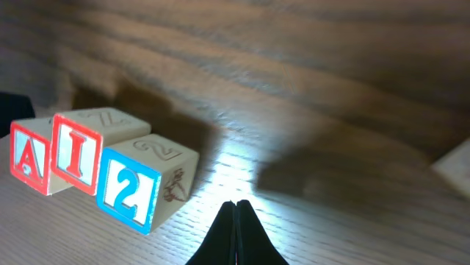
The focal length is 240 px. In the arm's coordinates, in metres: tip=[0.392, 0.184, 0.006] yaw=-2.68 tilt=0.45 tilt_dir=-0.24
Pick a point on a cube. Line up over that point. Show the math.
Cube: at (31, 129)
Going straight down, the gripper lands at: (245, 201)
Error right in the image ≈ -0.098 m
Error up in the image ≈ 0.033 m
Image right, in the arm's axes = (cos(yaw), sin(yaw)) = (cos(-2.68), sin(-2.68)) = (-0.895, -0.445)
Image up, in the arm's axes = (-sin(yaw), cos(yaw)) = (0.445, -0.895)
Move = error right × image right + error up × image up = -0.098 × (-0.895, -0.445) + 0.033 × (0.445, -0.895) = (0.102, 0.014) m
Target = tip + move = (0.392, 0.184) + (0.102, 0.014) = (0.494, 0.198) m
Length of the move = √(0.102² + 0.014²) = 0.103 m
Lined up before moving (within 0.02 m)? 0.103 ≥ 0.02, so no
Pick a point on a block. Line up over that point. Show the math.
Block: at (90, 129)
Going straight down, the gripper lands at: (245, 201)
Error right in the image ≈ -0.058 m
Error up in the image ≈ 0.036 m
Image right, in the arm's axes = (cos(yaw), sin(yaw)) = (cos(-2.68), sin(-2.68)) = (-0.895, -0.445)
Image up, in the arm's axes = (-sin(yaw), cos(yaw)) = (0.445, -0.895)
Move = error right × image right + error up × image up = -0.058 × (-0.895, -0.445) + 0.036 × (0.445, -0.895) = (0.068, -0.006) m
Target = tip + move = (0.392, 0.184) + (0.068, -0.006) = (0.460, 0.178) m
Length of the move = √(0.068² + (-0.006)²) = 0.068 m
Lined up before moving (within 0.02 m)? 0.068 ≥ 0.02, so no
